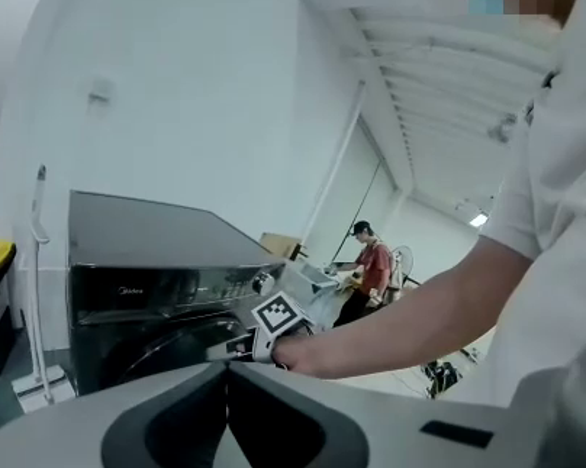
Question: Does the point at [325, 304] fall at a range of less than 1 meter from the camera? Return JSON.
Answer: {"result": false}

Question: Does the point at [227, 152] fall at a range of less than 2.4 meters from the camera? Return JSON.
Answer: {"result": true}

Question: Does the point at [348, 110] fall at a range of less than 3 meters from the camera? Return JSON.
Answer: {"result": true}

